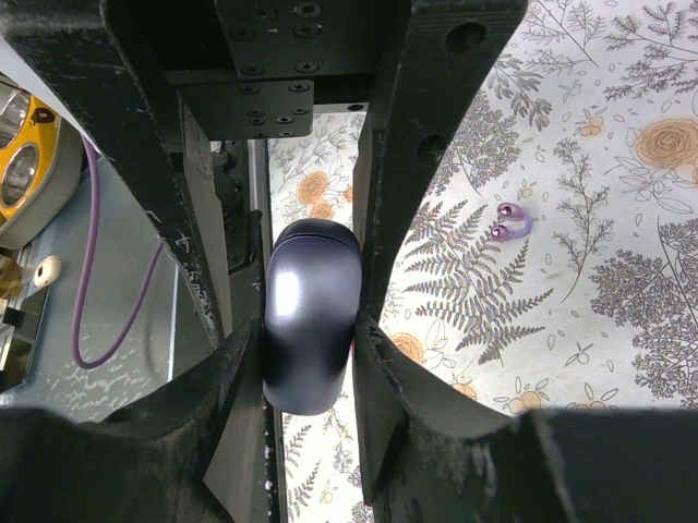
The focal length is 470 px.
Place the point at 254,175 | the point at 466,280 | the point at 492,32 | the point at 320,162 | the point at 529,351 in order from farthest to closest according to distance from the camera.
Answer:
the point at 254,175 > the point at 320,162 > the point at 466,280 > the point at 529,351 > the point at 492,32

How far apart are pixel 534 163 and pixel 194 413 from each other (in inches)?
14.38

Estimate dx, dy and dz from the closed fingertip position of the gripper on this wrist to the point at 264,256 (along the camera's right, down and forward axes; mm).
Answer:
(-77, -25, 349)

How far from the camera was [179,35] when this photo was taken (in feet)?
0.39

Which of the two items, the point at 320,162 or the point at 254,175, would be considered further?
the point at 254,175

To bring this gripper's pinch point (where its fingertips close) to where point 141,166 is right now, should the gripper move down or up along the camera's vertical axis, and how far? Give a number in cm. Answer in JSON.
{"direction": "up", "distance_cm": 4.4}

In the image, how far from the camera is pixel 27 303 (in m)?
0.73

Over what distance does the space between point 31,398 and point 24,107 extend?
2.125 feet

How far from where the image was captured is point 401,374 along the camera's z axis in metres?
0.10

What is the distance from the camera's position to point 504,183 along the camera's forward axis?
15.20 inches

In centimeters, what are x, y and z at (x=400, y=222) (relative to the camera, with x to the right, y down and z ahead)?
(1.4, -1.1, 13.7)

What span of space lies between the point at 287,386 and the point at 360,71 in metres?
0.09

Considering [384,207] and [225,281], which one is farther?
[225,281]

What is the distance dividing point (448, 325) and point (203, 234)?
256 mm

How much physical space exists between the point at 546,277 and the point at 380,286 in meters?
0.22

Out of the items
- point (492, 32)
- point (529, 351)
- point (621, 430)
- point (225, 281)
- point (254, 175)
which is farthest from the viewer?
point (254, 175)

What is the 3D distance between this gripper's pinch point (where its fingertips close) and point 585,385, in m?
0.22

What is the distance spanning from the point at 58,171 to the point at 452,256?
2.377 ft

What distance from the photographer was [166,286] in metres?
0.56

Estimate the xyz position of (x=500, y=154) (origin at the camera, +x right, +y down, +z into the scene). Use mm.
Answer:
(123, -88, 400)

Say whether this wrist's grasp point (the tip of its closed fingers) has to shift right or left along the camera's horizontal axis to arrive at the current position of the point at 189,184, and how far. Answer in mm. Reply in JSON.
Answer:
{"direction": "left", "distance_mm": 30}

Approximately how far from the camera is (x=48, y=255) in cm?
77.4

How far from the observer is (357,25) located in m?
0.11

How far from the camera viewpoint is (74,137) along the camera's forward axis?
843mm

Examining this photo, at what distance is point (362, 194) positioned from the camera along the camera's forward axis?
14.4cm

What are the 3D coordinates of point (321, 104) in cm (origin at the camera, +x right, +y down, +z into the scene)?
(-1.0, -5.2, 15.6)

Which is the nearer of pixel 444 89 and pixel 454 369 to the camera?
pixel 444 89
